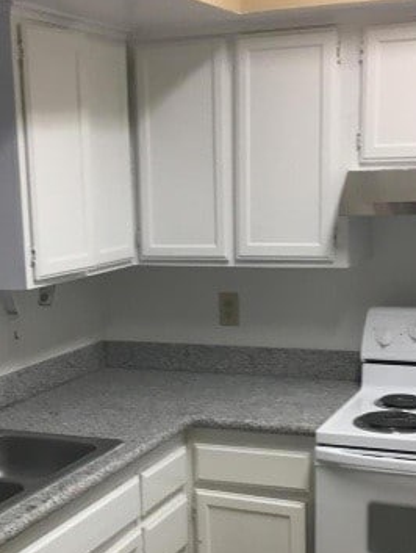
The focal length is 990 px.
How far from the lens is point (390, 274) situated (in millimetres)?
3301

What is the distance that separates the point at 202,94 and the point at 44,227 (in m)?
0.76

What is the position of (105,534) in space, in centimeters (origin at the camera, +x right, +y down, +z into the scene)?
(-25, 64, 242)

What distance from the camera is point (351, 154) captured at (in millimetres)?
3024

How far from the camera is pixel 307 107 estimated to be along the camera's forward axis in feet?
10.0

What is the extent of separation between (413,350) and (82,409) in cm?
105

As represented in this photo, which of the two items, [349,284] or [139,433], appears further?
[349,284]

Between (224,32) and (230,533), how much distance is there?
4.98 feet

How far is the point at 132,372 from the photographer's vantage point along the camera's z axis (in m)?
3.59

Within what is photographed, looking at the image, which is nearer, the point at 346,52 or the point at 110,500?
the point at 110,500

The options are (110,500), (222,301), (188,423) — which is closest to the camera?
(110,500)

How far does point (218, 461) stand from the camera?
2.91m

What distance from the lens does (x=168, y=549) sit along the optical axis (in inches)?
110

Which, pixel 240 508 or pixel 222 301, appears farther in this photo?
pixel 222 301

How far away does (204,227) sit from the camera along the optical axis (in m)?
3.21

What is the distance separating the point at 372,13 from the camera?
9.75 ft

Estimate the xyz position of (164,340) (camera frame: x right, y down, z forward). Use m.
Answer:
(-0.16, 0.23, 3.62)

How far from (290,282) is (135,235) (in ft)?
1.84

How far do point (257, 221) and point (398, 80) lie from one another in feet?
1.90

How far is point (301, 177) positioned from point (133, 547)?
4.02 ft

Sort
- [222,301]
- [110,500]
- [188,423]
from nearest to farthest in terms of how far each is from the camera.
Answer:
[110,500], [188,423], [222,301]

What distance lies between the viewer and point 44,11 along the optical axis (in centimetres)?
271

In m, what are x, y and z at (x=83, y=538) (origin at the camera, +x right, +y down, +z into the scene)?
(-0.30, 0.62, 2.31)
